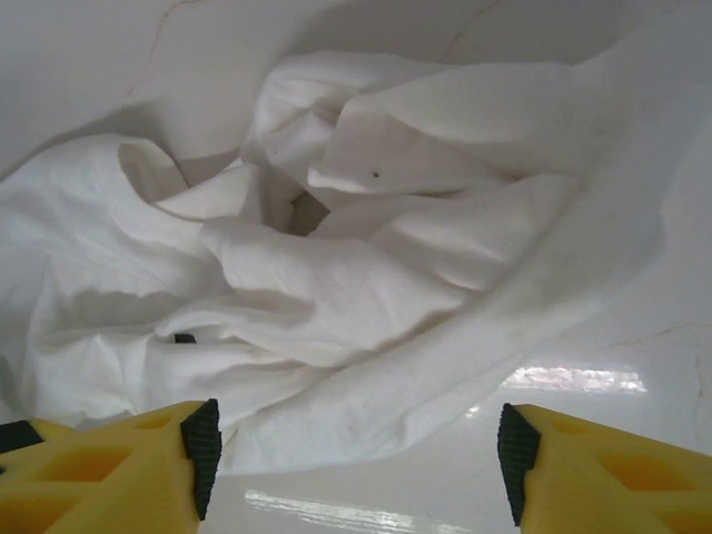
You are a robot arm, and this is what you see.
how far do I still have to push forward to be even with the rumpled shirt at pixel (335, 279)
5.7 cm along the approach axis.
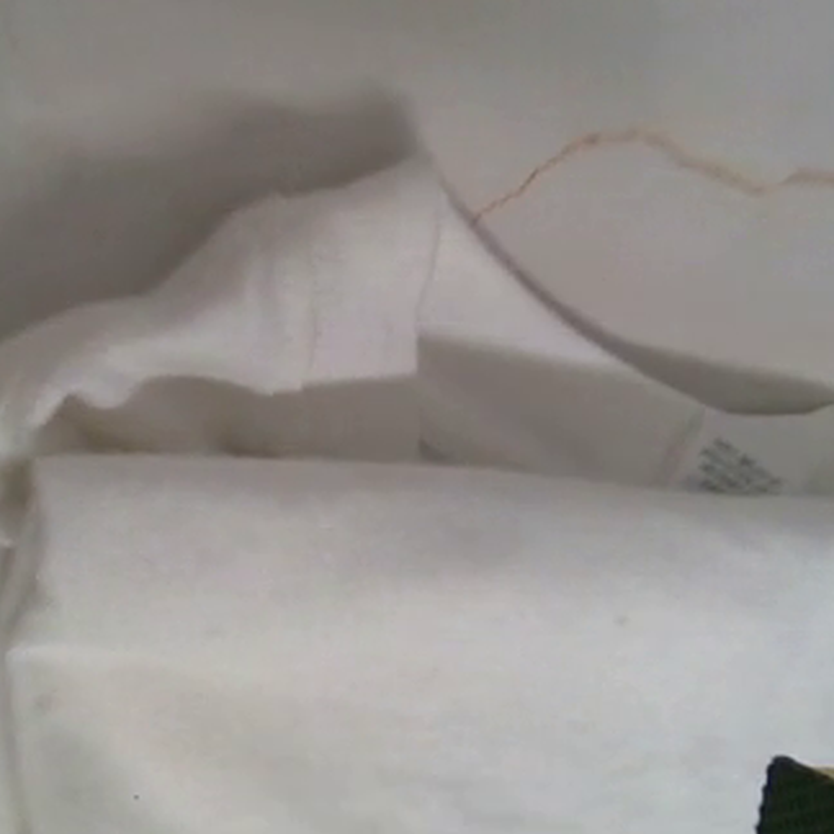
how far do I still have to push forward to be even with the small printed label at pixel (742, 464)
10.1 cm along the approach axis.
